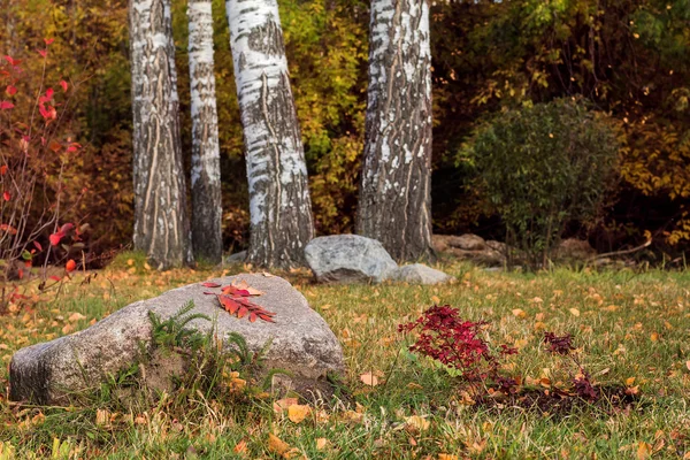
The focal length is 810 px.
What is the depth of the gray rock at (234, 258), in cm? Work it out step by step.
Endpoints: (224, 262), (247, 254)
Actual size ≈ 33.0 cm
Apparent size = √((247 - 224)² + (262 - 254)²) = 24 px
Distance from the camera = focal length × actual size / apparent size = 810 × 33.0 / 24 = 1113.8 cm
